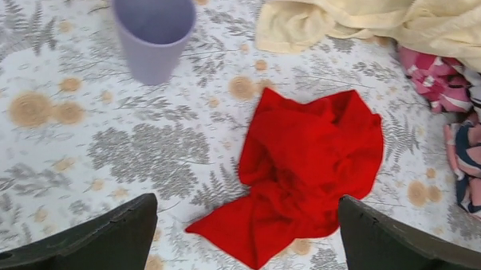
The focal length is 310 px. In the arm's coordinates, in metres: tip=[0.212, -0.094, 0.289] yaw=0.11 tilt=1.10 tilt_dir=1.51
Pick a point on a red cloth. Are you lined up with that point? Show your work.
Red cloth: pixel (305, 166)
Where the gripper would land, going straight down: (177, 216)
Gap right in the image ≈ 0.143 m
Gap up in the image ≈ 0.064 m
Image right, in the arm's axes = (cos(yaw), sin(yaw)) = (cos(0.11), sin(0.11)) = (0.994, 0.110)
Image up, in the arm's axes = (-sin(yaw), cos(yaw)) = (-0.110, 0.994)
Move = gap right × image right + gap up × image up = 0.143 × (0.994, 0.110) + 0.064 × (-0.110, 0.994) = (0.135, 0.079) m
New position = tip + move = (0.212, -0.094) + (0.135, 0.079) = (0.347, -0.015) m
Length of the move = √(0.135² + 0.079²) = 0.156 m
Lined up (within 0.02 m)? 0.156 ≥ 0.02, so no
